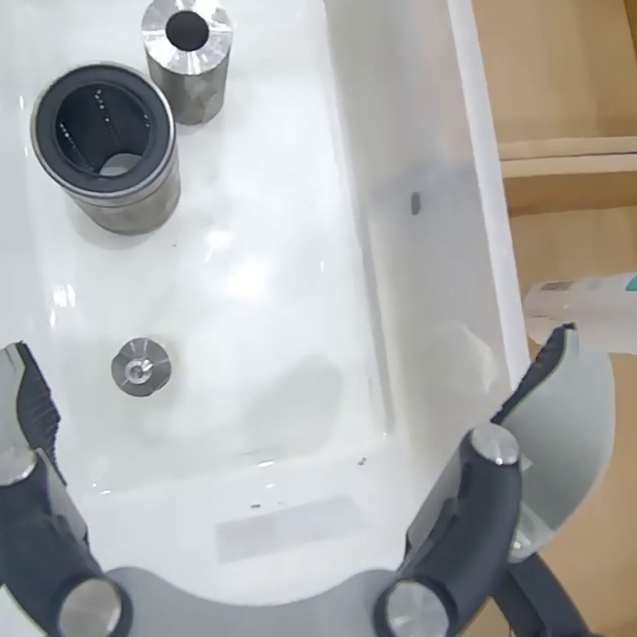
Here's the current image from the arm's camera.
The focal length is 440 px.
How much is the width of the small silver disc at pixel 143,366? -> Approximately 0.025 meters
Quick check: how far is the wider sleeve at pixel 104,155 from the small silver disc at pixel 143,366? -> Approximately 0.107 meters
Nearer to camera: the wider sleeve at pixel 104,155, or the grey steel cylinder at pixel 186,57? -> The grey steel cylinder
